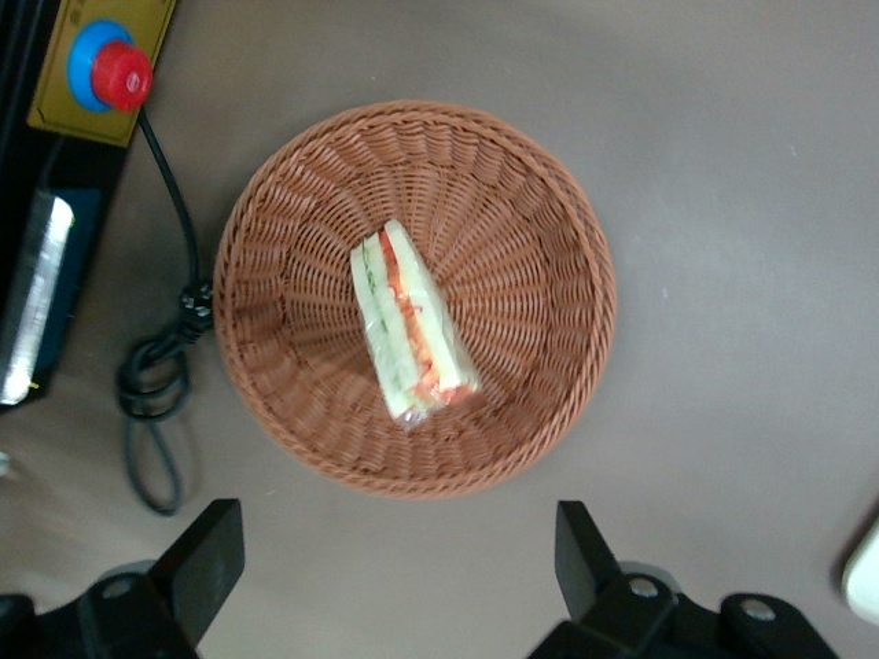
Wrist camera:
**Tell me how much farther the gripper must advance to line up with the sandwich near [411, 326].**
0.188 metres

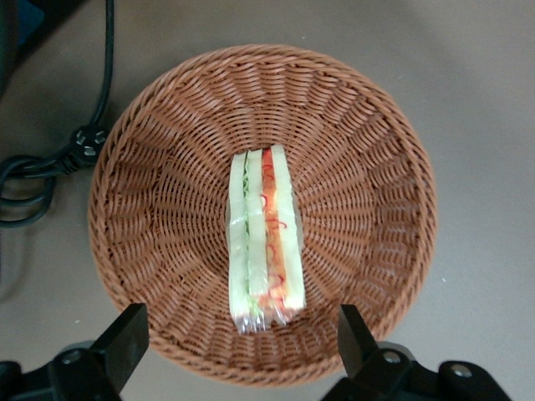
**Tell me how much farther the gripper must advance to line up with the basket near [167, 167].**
0.154 metres

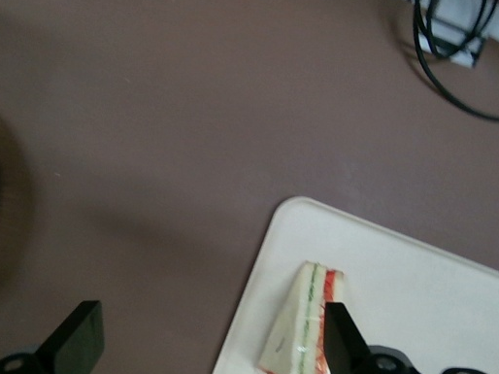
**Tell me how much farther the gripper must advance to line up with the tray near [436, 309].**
0.267 metres

